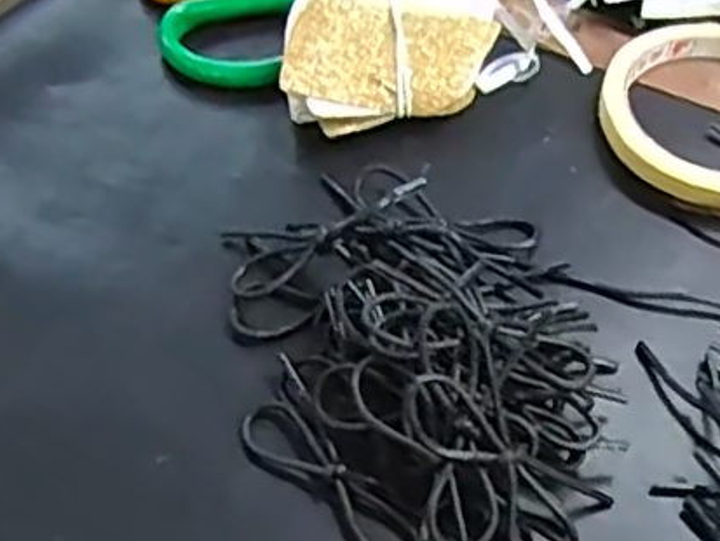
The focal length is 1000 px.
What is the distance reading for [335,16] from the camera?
39.7 cm

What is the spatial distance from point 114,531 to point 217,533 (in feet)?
0.11

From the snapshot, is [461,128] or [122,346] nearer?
[122,346]

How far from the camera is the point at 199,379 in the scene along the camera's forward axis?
0.34 metres

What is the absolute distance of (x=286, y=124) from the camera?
1.344 ft

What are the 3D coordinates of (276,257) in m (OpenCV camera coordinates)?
(-0.030, -0.005, 0.360)

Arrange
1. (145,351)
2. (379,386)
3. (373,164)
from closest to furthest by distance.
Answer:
(379,386), (145,351), (373,164)

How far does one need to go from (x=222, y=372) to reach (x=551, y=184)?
14.4cm

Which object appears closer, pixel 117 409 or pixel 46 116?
pixel 117 409

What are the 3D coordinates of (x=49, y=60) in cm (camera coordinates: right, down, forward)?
(-12.8, -8.7, 42.5)

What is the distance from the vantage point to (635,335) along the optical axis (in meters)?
0.34

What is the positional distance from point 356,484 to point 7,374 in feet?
0.41

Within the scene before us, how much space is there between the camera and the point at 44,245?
371 mm

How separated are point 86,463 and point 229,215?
105mm

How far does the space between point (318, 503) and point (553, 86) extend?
0.652 ft

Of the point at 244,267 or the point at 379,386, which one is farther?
the point at 244,267

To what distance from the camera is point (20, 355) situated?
0.35 m

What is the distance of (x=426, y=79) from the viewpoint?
1.285 ft

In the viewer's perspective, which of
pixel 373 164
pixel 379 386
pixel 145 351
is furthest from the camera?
pixel 373 164

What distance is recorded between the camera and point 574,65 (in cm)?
41.3

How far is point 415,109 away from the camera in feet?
1.28

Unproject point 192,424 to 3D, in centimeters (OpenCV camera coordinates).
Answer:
(-5.5, 5.1, 33.2)

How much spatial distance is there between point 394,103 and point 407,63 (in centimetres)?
1.7
